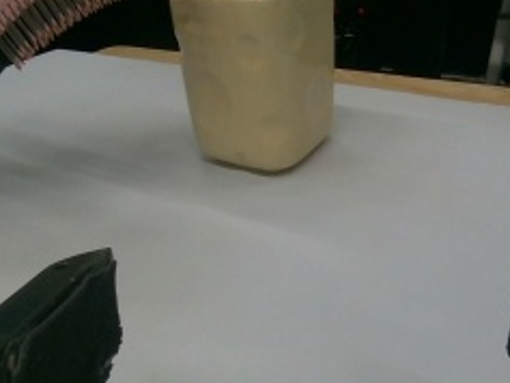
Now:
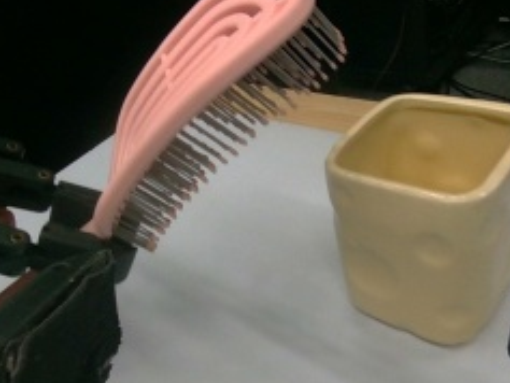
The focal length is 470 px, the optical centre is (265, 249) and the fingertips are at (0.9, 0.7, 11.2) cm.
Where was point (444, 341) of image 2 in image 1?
[270, 166]
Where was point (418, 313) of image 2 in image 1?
[248, 135]
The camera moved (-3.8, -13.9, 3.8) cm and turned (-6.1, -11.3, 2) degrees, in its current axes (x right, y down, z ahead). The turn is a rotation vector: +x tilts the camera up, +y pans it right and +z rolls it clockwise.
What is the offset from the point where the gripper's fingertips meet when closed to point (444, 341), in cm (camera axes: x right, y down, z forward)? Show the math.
Same point in image 1: (270, 166)
Lens distortion: small
With the camera's turn undone = (270, 166) rotated by (6.1, 11.3, -2) degrees = (362, 109)
Parallax in y = 109 - 341 = -232 px
Pixels from centre = 109 - 249 = -140 px
Depth = (focal length * move down - pixels from centre * move ahead) / parallax = (470 * (-13.9) - (-140) * 3.8) / (-232) = (-6533 - (-532)) / (-232) = -6001 / (-232) = 25.9 cm
Right of the camera = (x - centre x) * depth / focal length = (444 - 265) * 25.9 / 470 = 9.9 cm
Down from the camera = (y - centre y) * depth / focal length = (341 - 249) * 25.9 / 470 = 5.1 cm
Offset = (right, down, depth) - fingertips = (9.9, 5.1, 25.9) - (0.9, 0.7, 11.2) = (9.0, 4.4, 14.7) cm
Between the fingers? no
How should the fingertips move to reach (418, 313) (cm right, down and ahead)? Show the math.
Same point in image 1: (248, 135)
Lens distortion: small
With the camera's turn undone = (248, 135) rotated by (6.1, 11.3, -2) degrees = (337, 78)
Parallax in y = 78 - 313 = -235 px
Pixels from centre = 78 - 249 = -171 px
Depth = (focal length * move down - pixels from centre * move ahead) / parallax = (470 * (-13.9) - (-171) * 3.8) / (-235) = (-6533 - (-649.8)) / (-235) = -5883.2 / (-235) = 25.0 cm
Right of the camera = (x - centre x) * depth / focal length = (418 - 265) * 25.0 / 470 = 8.1 cm
Down from the camera = (y - centre y) * depth / focal length = (313 - 249) * 25.0 / 470 = 3.4 cm
Offset = (right, down, depth) - fingertips = (8.1, 3.4, 25.0) - (0.9, 0.7, 11.2) = (7.2, 2.7, 13.8) cm
Between the fingers? no
